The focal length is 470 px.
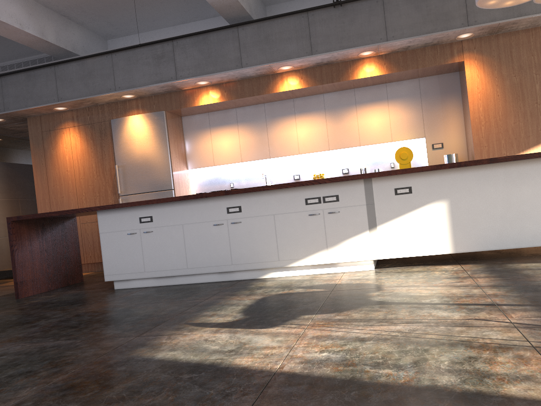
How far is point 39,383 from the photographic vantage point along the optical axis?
2.27 m

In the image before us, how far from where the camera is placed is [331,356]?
218 cm

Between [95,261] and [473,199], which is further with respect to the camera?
[95,261]

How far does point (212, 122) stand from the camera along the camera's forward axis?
778 centimetres

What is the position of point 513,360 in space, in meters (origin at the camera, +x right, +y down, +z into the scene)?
(0.90, 0.59, 1.89)

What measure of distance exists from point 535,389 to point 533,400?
94mm

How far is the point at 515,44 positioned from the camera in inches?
244

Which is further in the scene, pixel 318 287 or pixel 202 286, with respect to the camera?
pixel 202 286

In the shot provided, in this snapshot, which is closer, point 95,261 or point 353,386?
point 353,386

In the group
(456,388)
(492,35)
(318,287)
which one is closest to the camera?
(456,388)

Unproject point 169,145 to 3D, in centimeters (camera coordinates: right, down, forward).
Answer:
(-191, -107, 738)

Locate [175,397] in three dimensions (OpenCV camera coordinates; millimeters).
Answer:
(-466, 744, 1892)

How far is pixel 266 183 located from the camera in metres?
7.73

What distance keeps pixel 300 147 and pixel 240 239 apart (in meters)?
2.93

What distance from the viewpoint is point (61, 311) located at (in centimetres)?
428

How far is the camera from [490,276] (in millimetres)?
3704

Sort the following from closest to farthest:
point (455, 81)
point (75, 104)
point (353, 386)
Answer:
point (353, 386) < point (455, 81) < point (75, 104)

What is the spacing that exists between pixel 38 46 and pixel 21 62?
212 centimetres

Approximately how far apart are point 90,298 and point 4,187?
17.2ft

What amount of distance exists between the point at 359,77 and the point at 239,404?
572 centimetres

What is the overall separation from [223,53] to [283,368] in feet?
18.0

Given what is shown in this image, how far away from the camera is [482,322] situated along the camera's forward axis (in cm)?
247

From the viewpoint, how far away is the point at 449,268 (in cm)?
426
